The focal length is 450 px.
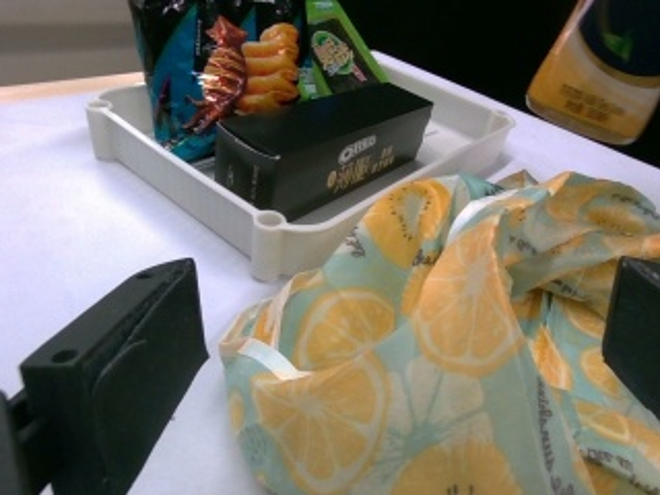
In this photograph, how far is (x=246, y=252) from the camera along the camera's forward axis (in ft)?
0.846

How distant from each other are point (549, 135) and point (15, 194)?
52.4cm

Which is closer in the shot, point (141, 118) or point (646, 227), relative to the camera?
point (646, 227)

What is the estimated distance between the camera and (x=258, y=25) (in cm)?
31.3

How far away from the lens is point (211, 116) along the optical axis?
305mm

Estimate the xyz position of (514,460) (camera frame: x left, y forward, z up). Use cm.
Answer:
(-3.7, 8.6, -4.2)

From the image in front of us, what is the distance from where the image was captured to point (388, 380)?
0.110 m

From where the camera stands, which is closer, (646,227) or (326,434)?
(326,434)

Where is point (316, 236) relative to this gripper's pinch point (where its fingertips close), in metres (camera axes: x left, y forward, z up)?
(0.023, 0.123, 0.013)

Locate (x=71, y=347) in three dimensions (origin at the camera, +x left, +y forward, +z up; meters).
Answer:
(0.035, 0.064, -0.014)

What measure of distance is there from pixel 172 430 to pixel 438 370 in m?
0.120

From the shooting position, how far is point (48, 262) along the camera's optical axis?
234mm

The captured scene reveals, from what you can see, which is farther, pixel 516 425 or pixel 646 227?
pixel 646 227

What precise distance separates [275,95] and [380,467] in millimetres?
277

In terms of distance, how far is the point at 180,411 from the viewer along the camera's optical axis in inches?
7.17

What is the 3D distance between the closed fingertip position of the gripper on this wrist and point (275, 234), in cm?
12.3

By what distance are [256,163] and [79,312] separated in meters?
0.113

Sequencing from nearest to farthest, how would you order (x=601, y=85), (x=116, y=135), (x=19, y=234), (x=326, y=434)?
(x=326, y=434)
(x=601, y=85)
(x=19, y=234)
(x=116, y=135)

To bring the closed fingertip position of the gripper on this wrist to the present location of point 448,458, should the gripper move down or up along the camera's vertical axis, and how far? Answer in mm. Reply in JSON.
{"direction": "down", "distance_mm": 40}

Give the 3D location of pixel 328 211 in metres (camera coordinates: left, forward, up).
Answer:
(0.000, 0.308, 0.025)

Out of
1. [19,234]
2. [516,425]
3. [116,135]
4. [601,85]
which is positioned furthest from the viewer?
[116,135]

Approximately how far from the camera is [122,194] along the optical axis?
28.7 cm

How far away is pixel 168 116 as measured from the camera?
305 mm

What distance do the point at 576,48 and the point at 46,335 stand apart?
0.906 feet

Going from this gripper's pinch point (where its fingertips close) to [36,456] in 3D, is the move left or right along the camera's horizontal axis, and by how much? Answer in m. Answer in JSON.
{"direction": "left", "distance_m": 0.054}

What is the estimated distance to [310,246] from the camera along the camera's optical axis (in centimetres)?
23.9

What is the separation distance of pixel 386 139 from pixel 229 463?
24.1cm
